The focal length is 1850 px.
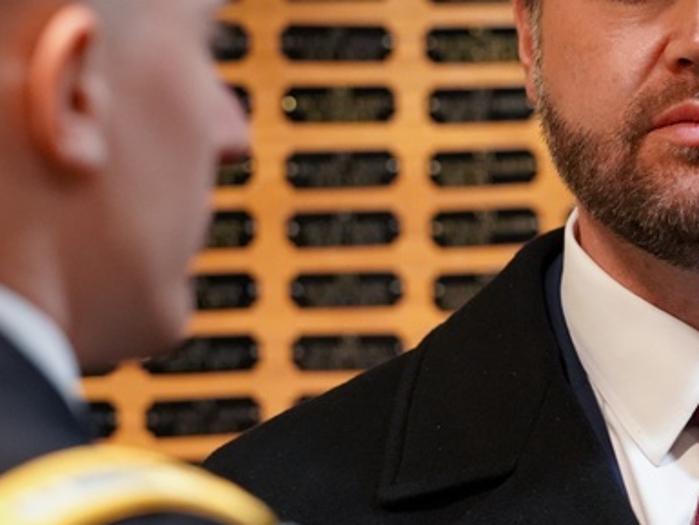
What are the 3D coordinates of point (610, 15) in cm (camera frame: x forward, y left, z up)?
(202, -29, 27)

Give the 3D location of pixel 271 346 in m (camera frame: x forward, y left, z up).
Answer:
(3.48, 0.14, -0.16)

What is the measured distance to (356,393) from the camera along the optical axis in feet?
6.94

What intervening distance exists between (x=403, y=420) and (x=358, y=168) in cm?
149

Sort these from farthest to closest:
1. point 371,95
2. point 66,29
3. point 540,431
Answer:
point 371,95, point 540,431, point 66,29

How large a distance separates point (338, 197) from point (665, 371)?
1599mm

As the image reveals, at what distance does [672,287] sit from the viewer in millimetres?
2000

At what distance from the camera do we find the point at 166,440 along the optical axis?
347cm

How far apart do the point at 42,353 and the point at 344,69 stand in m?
2.52

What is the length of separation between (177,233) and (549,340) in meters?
1.03

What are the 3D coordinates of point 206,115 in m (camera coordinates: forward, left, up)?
(1.04, 0.08, 0.08)

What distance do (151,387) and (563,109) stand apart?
1591 millimetres

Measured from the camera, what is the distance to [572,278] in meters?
2.06

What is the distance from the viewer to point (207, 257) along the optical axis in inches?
136

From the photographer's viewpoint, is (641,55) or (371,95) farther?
(371,95)

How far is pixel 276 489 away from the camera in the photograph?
6.57ft

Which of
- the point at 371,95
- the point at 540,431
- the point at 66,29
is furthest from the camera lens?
the point at 371,95

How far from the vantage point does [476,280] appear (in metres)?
3.49

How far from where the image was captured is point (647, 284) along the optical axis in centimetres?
202

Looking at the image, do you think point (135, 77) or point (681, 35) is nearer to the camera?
point (135, 77)

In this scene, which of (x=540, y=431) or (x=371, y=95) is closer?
(x=540, y=431)

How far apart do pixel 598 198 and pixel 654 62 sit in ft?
0.52

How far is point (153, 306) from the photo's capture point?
1.03 meters
